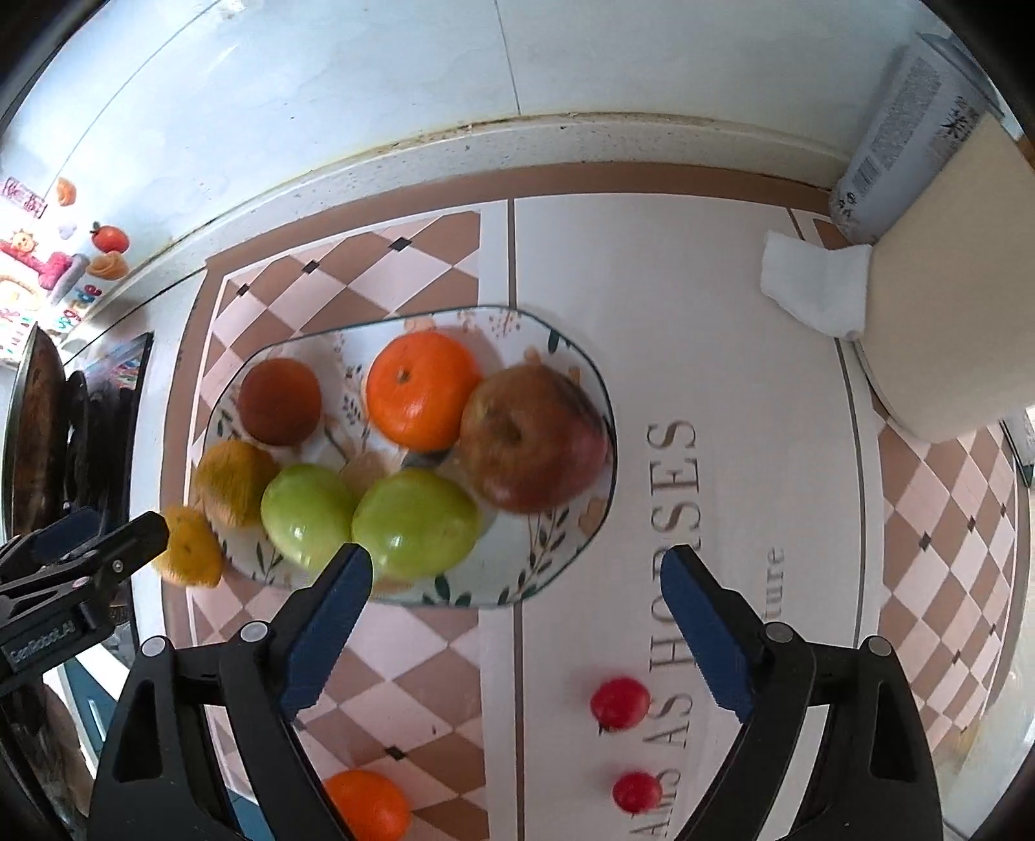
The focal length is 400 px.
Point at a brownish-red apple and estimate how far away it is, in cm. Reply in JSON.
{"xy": [530, 437], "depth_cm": 15.6}
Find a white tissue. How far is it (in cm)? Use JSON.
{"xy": [814, 285], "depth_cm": 20.3}
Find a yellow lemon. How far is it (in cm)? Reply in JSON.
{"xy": [236, 482], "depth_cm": 18.8}
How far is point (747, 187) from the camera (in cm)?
23.6
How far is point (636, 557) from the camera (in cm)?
20.5
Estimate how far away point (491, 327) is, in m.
0.22
